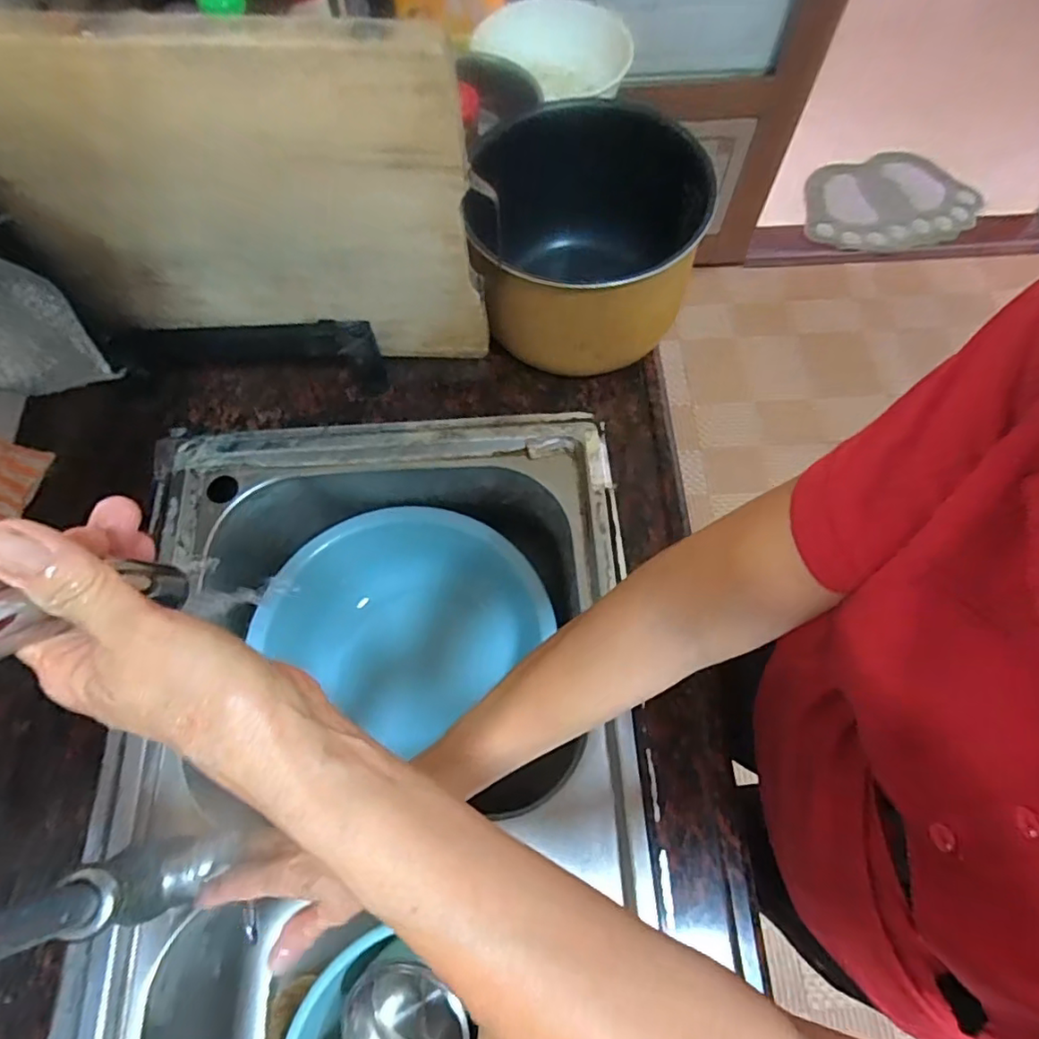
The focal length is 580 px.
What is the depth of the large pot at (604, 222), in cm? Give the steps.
Edges: (588, 100), (588, 377)
True span: about 27.7 cm
Span in the image = 377 - 100 = 277 px
Distance = focal length * true span / span in the image = 580 * 27.7 / 277 = 58.0 cm
